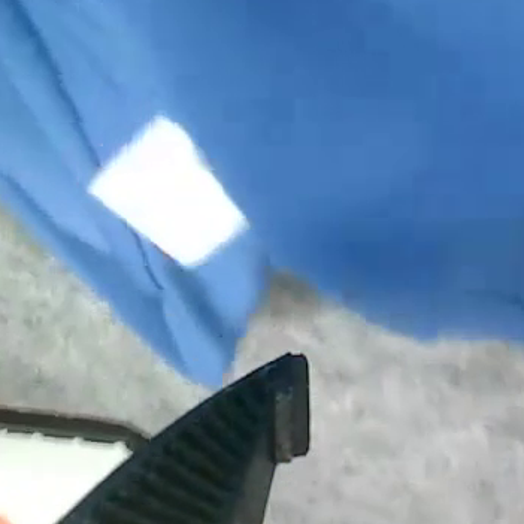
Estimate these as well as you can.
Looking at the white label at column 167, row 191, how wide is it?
3.2 centimeters.
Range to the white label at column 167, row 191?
15.5 centimeters.
